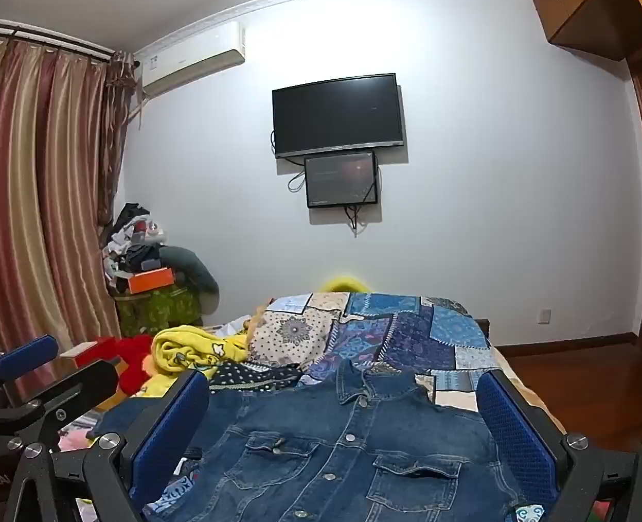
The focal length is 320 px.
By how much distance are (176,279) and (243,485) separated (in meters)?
1.632

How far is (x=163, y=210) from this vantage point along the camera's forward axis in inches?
81.26

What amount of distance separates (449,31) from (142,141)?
2.252 meters

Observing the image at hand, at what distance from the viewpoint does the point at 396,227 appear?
5.715 ft

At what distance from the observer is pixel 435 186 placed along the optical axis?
1652 mm

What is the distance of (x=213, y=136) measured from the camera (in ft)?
6.228

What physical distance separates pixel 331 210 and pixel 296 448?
4.850 feet

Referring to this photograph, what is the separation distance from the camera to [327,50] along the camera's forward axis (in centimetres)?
164.8

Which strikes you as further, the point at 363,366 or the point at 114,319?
the point at 114,319

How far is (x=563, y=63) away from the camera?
1296 mm

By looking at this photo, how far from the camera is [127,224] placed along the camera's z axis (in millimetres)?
1928

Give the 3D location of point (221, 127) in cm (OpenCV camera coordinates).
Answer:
(-64.8, -86.9, 187.8)

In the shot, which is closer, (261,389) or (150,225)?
(261,389)

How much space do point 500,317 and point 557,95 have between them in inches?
57.95

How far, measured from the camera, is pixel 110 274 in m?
1.739

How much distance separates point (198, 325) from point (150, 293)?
0.511m

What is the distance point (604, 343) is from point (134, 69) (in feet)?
13.561

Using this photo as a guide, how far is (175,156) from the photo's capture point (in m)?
1.985

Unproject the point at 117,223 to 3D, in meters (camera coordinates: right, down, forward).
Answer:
(-1.509, -0.301, 1.996)

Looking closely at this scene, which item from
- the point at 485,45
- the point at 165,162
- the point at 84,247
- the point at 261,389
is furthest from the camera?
the point at 165,162

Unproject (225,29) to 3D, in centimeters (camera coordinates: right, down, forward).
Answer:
(-65.1, -154.4, 162.9)

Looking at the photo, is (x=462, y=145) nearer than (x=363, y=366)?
No

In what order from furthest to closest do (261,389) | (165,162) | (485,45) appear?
1. (165,162)
2. (485,45)
3. (261,389)
